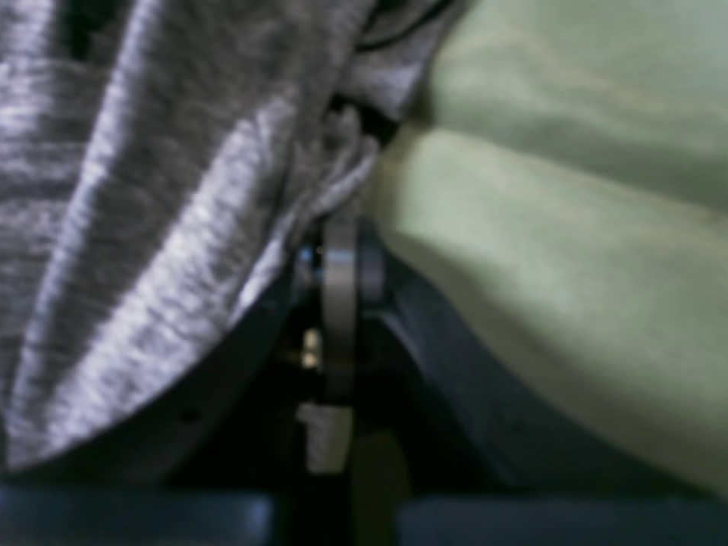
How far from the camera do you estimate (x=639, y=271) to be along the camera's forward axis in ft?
0.30

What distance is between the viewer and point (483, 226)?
105 millimetres

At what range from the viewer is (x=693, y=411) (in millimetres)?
86

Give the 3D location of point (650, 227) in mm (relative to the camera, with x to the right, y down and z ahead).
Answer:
(63, -10, 93)

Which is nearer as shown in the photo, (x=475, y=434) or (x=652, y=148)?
(x=475, y=434)

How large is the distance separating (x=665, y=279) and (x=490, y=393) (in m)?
0.06

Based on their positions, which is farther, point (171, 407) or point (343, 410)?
point (343, 410)

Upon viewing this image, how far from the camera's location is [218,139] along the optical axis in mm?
118

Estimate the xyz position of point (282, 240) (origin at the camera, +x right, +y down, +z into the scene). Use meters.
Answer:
(-0.021, -0.008, 0.108)

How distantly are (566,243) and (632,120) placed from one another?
1.27 inches

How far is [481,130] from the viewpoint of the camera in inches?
4.31

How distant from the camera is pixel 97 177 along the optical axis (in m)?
0.11

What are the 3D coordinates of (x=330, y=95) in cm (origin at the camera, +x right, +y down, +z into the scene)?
(-1.0, -5.0, 11.6)

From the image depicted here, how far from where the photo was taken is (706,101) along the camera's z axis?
0.307ft

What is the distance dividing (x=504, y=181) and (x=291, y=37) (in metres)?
0.07

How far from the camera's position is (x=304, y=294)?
0.09 metres

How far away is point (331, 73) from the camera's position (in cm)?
11.6

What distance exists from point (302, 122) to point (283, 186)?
0.72 inches

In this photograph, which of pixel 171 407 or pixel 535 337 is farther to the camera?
pixel 535 337

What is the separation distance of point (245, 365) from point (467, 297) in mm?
58

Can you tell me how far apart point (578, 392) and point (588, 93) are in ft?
0.23
